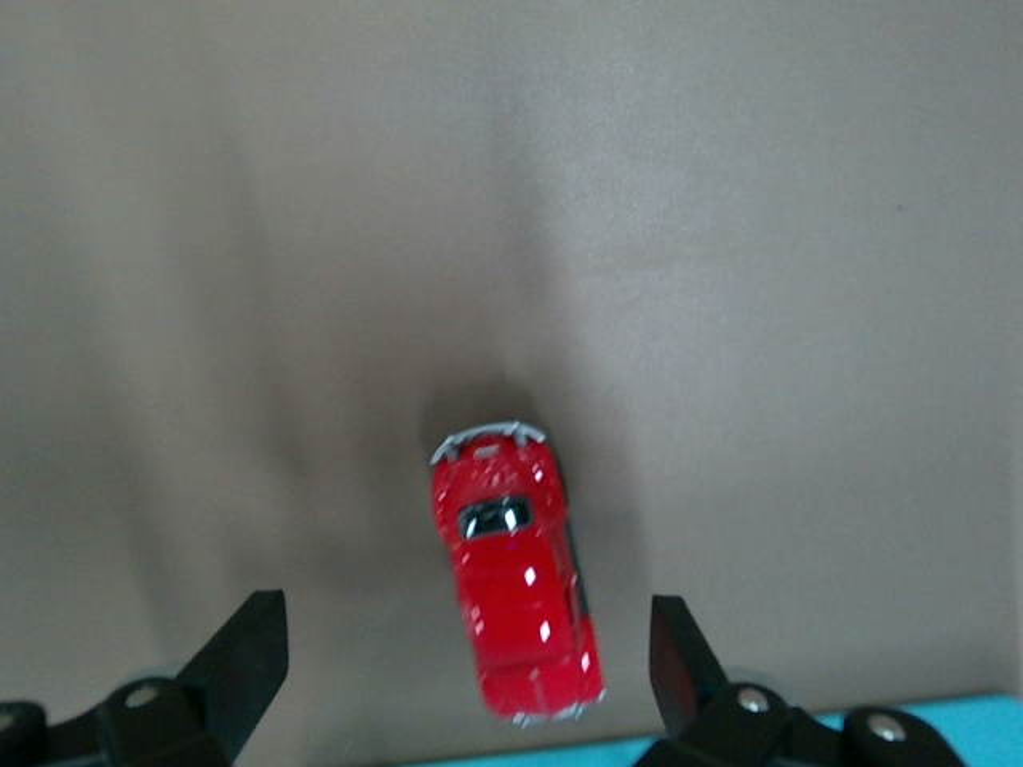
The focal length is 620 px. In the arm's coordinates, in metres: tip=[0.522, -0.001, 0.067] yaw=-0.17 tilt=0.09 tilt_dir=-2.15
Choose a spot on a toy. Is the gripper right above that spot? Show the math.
Toy: at (499, 488)
Going straight down, the gripper lands at: (484, 553)
Offset right in the picture ≈ 0.005 m
Offset up in the picture ≈ 0.019 m
Picture right, in the arm's axes = (cos(yaw), sin(yaw)) = (cos(-0.17), sin(-0.17)) = (0.986, -0.169)
Picture up, in the arm's axes = (-sin(yaw), cos(yaw)) = (0.169, 0.986)
Move = offset right · picture right + offset up · picture up = 0.005 · (0.986, -0.169) + 0.019 · (0.169, 0.986) = (0.008, 0.018) m
Goal = tip + move = (0.522, -0.001) + (0.008, 0.018) = (0.530, 0.017) m
Distance to move = √(0.008² + 0.018²) = 0.01970 m
Lined up (within 0.02 m)? 0.01970 < 0.02, so yes
